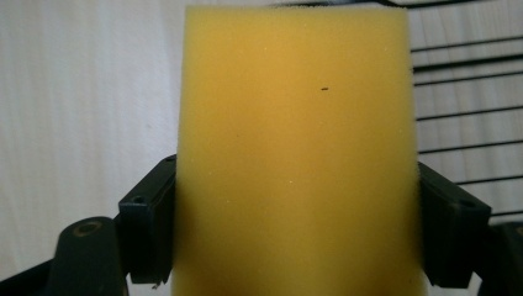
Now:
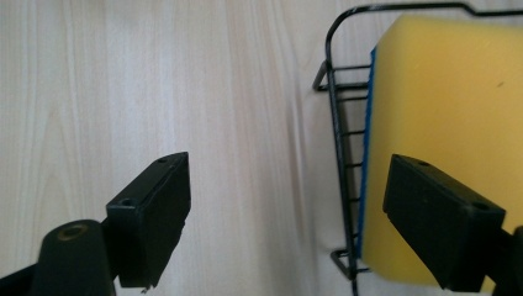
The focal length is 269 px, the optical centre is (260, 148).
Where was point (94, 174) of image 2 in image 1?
[40, 183]
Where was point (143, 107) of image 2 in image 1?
[84, 115]
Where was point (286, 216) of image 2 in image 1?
hidden
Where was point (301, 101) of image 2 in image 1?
hidden
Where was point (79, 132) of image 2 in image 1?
[23, 143]
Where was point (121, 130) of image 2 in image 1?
[63, 138]
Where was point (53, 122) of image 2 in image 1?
out of view
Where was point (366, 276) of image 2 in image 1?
hidden
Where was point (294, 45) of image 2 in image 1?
hidden
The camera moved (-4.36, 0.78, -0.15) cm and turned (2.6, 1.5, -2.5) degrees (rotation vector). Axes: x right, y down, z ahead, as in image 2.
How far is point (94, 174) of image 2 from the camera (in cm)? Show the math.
In image 1: (40, 183)
Lens distortion: small
With the camera's turn undone = (40, 183) rotated by (-2.6, -1.5, 2.5) degrees = (25, 186)
Shift in x = 25 - 94 = -69 px
Pixels from centre = 25 - 260 = -235 px
Depth = (focal length * move right - pixels from centre * move ahead) / shift = (269 * (-4.36) - (-235) * (-0.15)) / (-69) = (-1172.84 - 35.25) / (-69) = -1208.09 / (-69) = 17.5 cm
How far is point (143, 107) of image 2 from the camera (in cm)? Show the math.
In image 1: (84, 115)
Lens distortion: small
With the camera's turn undone = (84, 115) rotated by (-2.6, -1.5, 2.5) degrees = (76, 119)
Shift in x = 76 - 143 = -67 px
Pixels from centre = 76 - 260 = -184 px
Depth = (focal length * move right - pixels from centre * move ahead) / shift = (269 * (-4.36) - (-184) * (-0.15)) / (-67) = (-1172.84 - 27.6) / (-67) = -1200.44 / (-67) = 17.9 cm
